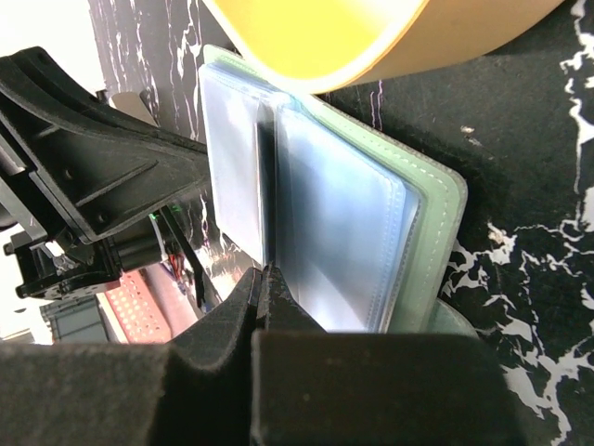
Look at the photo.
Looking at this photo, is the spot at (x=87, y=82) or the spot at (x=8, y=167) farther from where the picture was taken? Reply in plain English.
I think the spot at (x=87, y=82).

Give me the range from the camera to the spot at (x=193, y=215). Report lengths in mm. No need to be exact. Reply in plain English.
Depth: 349 mm.

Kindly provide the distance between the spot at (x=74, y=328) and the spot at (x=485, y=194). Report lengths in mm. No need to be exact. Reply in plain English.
My estimate is 2857 mm.

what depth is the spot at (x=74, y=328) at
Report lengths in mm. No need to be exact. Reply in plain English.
Approximately 2466 mm.

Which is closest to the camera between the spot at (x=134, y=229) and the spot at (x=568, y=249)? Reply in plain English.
Closer: the spot at (x=568, y=249)

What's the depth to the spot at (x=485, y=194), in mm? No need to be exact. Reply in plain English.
I'd say 97 mm.

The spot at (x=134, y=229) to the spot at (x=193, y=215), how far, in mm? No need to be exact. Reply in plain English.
About 130 mm.

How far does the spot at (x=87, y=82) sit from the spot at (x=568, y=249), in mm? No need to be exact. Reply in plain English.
Approximately 684 mm.

